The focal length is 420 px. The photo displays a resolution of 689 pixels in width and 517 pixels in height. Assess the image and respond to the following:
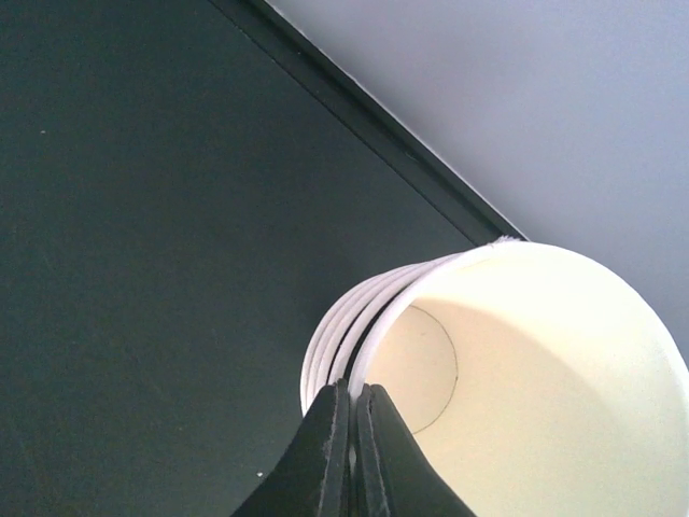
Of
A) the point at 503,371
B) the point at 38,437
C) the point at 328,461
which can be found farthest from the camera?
the point at 38,437

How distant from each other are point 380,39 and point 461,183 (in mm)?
124

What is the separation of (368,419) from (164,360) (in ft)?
0.779

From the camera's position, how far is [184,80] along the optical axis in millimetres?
304

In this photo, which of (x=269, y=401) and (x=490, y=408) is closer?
(x=490, y=408)

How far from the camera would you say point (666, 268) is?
0.280 meters

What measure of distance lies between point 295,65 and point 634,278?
0.303 m

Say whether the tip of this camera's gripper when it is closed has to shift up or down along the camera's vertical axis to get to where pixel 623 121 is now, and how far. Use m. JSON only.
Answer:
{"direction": "up", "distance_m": 0.109}

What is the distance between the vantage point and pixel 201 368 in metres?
0.281

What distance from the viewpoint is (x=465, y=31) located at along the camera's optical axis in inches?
9.86

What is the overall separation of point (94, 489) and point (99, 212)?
17.9 centimetres

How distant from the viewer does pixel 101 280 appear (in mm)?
279

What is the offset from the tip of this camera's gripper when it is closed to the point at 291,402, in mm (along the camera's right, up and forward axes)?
(-36, -64, 191)

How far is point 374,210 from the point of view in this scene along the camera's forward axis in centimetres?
31.1

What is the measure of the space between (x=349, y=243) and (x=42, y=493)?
252mm

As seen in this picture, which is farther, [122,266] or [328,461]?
[122,266]

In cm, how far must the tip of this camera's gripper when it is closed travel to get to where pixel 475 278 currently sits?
5.5

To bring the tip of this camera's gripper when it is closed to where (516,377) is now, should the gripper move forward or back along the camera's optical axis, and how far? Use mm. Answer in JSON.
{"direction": "forward", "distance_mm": 47}

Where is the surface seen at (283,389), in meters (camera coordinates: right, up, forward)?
(-0.038, -0.088, 0.287)

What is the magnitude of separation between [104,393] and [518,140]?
322 mm

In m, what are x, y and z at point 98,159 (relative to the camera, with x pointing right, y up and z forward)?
(-0.167, 0.069, 0.289)

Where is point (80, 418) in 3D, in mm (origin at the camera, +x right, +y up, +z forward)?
(-167, -102, 267)

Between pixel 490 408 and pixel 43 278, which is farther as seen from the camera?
pixel 43 278

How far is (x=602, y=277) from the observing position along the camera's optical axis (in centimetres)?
9.9

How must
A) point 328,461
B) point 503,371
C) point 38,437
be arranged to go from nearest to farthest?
point 328,461 → point 503,371 → point 38,437

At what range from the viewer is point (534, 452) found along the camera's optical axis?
0.123 m

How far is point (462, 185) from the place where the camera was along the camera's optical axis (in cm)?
33.5
